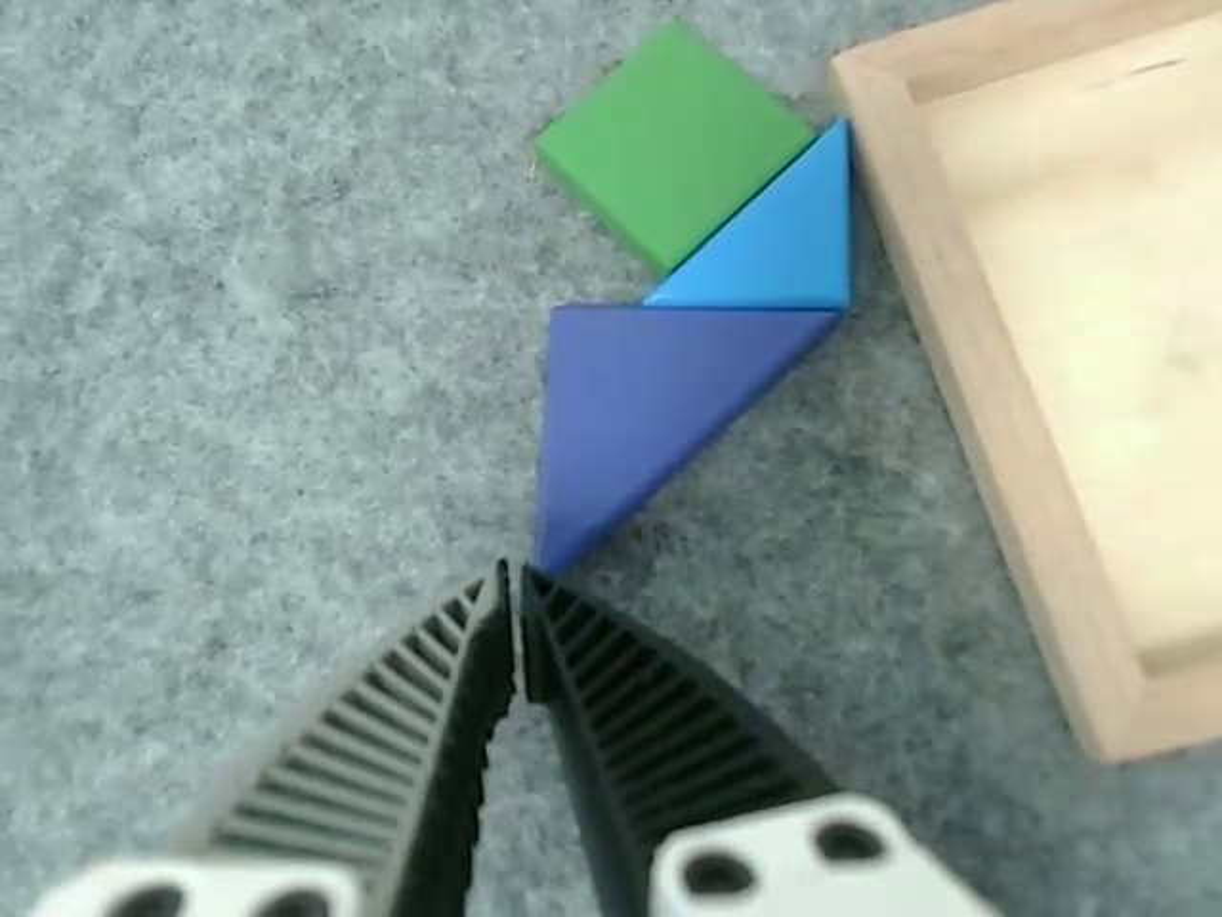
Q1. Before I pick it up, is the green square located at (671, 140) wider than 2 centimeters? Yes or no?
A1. yes

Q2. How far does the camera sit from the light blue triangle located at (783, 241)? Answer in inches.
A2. 5.6 inches, roughly.

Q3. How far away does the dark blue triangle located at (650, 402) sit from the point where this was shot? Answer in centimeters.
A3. It's about 13.9 centimeters away.

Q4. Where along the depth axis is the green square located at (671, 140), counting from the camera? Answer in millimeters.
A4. Looks like 149 millimeters.

